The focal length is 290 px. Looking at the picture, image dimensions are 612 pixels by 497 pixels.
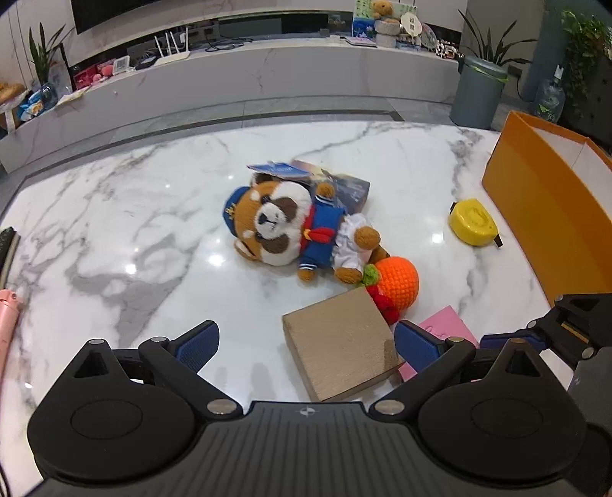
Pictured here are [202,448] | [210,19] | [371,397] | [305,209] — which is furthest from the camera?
[210,19]

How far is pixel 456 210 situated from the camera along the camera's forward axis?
25.5cm

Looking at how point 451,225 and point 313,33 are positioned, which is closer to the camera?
point 451,225

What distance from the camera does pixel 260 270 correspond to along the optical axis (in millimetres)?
238

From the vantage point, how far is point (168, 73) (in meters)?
1.092

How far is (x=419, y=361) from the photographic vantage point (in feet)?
0.358

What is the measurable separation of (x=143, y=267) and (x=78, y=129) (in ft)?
5.529

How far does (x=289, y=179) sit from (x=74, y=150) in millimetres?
1716

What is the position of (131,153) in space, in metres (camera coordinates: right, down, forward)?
(-0.274, -0.161, 0.364)

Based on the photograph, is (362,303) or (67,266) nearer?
(362,303)

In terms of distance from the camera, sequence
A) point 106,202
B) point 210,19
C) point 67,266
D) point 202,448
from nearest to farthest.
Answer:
1. point 202,448
2. point 67,266
3. point 106,202
4. point 210,19

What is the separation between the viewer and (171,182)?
1.028 ft

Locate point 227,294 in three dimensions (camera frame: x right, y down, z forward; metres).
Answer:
(-0.064, 0.030, 0.224)

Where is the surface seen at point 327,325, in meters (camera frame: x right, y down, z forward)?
(0.012, 0.040, 0.164)

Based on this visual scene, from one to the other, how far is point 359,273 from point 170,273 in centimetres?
16.3

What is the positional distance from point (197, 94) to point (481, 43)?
5.660 feet

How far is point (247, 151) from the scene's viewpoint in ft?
1.132

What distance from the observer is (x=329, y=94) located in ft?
4.413

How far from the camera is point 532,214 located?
0.228 meters

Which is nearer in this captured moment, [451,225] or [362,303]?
[362,303]

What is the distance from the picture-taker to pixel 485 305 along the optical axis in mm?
214

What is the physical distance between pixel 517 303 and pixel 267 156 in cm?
32.3

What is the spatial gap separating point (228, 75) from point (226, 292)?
1.375 m
